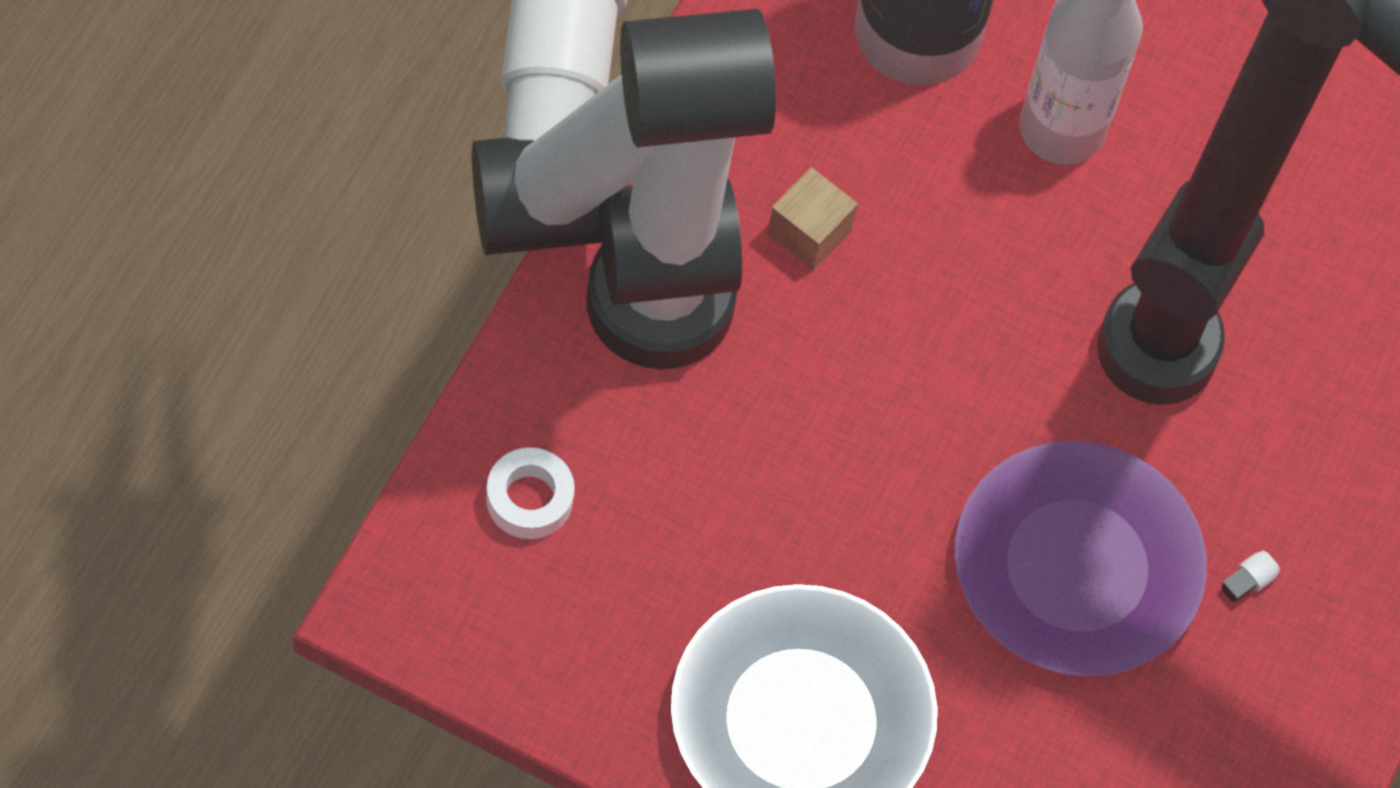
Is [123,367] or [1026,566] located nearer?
[1026,566]

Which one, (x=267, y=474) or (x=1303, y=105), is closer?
(x=1303, y=105)

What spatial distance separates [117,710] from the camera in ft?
10.977

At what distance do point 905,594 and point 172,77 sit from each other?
45.39 inches

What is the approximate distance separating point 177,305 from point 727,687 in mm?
1009

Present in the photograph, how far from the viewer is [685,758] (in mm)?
2596

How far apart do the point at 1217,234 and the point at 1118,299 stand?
0.628 feet

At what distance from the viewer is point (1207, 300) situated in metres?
2.604

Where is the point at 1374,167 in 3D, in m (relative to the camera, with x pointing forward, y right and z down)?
(2.836, 0.456, -0.153)

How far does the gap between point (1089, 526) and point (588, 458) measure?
1.070 ft

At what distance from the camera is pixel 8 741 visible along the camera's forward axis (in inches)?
131.02

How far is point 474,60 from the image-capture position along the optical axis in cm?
361.9

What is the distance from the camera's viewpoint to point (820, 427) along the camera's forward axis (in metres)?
2.723

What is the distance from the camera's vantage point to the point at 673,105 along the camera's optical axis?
2431 mm

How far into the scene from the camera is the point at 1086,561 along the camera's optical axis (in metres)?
2.693

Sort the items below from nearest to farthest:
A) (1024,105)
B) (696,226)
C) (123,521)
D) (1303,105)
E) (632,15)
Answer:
(1303,105), (696,226), (1024,105), (123,521), (632,15)

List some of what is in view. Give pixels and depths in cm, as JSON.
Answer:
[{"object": "block", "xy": [812, 219], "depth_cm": 274.1}, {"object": "plug", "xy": [1250, 576], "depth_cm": 268.7}]

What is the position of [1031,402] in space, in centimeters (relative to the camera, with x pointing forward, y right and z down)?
(274.2, 21.7, 0.6)
